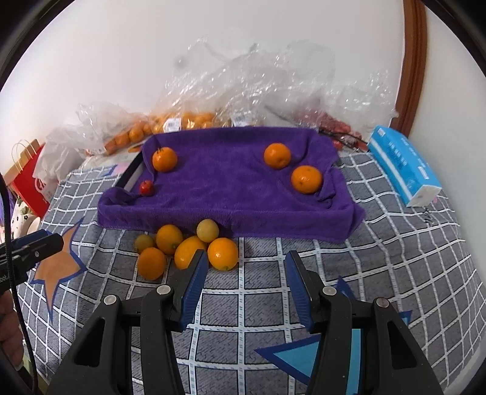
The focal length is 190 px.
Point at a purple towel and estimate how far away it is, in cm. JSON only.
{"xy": [221, 180], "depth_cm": 26.8}
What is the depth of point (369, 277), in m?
0.160
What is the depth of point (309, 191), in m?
0.235
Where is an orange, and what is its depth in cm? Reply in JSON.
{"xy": [306, 179], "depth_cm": 23.0}
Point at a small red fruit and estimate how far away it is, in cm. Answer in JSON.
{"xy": [147, 185], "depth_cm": 25.0}
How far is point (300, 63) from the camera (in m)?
0.326
